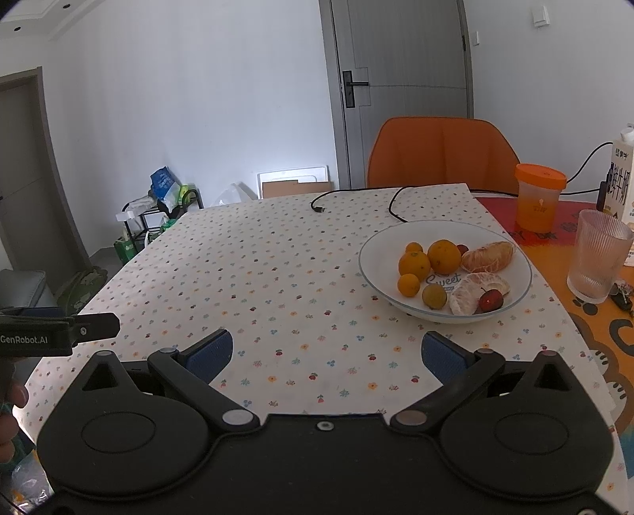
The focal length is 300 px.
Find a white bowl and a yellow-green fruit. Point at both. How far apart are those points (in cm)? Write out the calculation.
White bowl: at (380, 242), depth ≈ 37.9 cm
Yellow-green fruit: at (434, 295), depth ≈ 28.7 cm
Gap across the image ≈ 7.2 cm
Depth gap = 37.9 - 28.7 = 9.2 cm
Straight-line distance = sqrt(gap across the image^2 + depth gap^2) = sqrt(7.2^2 + 9.2^2) = 11.7 cm
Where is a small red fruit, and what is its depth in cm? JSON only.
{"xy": [490, 300], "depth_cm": 25.6}
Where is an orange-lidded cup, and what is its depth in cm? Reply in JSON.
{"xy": [539, 202], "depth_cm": 40.0}
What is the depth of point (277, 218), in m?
0.572
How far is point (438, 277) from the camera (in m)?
0.342
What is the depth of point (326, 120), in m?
1.656
